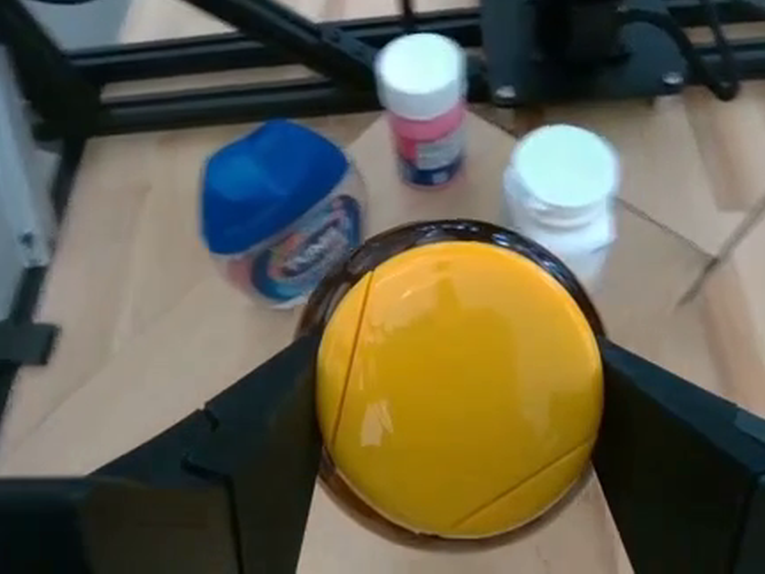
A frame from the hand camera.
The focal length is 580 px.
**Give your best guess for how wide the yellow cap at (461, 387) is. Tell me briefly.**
Width-wise, the yellow cap at (461, 387) comes in at 0.045m.

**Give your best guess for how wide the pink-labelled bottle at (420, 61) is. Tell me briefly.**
Width-wise, the pink-labelled bottle at (420, 61) comes in at 0.038m.

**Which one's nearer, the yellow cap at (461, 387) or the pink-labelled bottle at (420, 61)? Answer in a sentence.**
The nearer to the camera, of the yellow cap at (461, 387) and the pink-labelled bottle at (420, 61), is the yellow cap.

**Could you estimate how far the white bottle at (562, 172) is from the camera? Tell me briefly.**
The depth of the white bottle at (562, 172) is 0.215m.

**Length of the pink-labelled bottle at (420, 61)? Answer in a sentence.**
At full length, the pink-labelled bottle at (420, 61) measures close to 0.077m.

